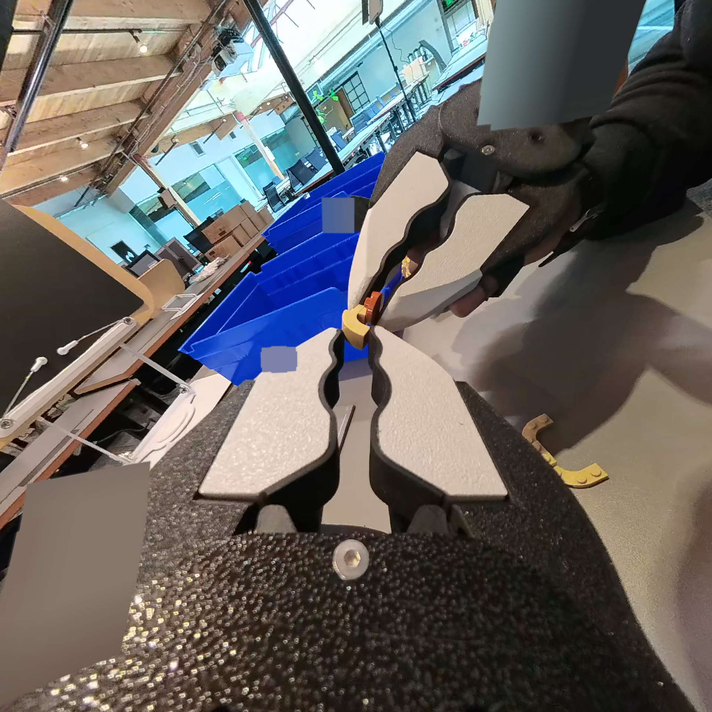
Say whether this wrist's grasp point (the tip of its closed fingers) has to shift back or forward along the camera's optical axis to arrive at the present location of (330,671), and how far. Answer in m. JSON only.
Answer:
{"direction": "back", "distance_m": 0.104}

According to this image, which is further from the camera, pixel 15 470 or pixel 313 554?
pixel 15 470

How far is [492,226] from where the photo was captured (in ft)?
0.464

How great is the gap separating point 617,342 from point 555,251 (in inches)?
4.21

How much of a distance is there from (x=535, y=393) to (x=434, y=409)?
16.9cm

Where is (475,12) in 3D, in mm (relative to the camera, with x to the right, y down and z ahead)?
(1733, -5000, 4343)

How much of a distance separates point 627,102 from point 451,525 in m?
0.359

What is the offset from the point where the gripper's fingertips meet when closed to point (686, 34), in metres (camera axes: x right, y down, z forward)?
(0.254, -0.236, 0.087)

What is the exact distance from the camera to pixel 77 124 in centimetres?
463.4

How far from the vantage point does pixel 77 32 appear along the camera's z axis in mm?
3429

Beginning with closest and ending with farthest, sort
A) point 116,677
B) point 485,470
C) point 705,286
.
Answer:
point 116,677, point 485,470, point 705,286

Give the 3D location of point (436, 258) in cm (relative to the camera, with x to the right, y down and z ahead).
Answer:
(3.8, -4.6, 14.1)

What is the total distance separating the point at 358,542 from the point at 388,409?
0.037 m

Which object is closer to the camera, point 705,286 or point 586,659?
point 586,659

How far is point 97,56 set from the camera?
159.34 inches

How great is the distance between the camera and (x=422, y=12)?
458.3cm

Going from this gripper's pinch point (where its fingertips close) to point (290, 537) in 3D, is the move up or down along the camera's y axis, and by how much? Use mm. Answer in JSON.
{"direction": "down", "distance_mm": 42}

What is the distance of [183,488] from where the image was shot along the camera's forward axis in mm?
63

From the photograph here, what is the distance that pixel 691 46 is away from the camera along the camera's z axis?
0.225m

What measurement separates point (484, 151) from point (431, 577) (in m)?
0.176

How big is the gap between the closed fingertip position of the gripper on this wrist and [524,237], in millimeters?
90

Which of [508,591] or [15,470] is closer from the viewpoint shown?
[508,591]

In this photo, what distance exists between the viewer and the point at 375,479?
0.240 feet

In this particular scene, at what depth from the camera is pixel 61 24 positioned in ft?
9.235

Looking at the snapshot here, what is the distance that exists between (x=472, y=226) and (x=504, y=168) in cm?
3.4

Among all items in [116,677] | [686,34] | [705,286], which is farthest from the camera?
[686,34]

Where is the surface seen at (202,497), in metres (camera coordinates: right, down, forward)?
(-0.032, 0.029, 0.062)
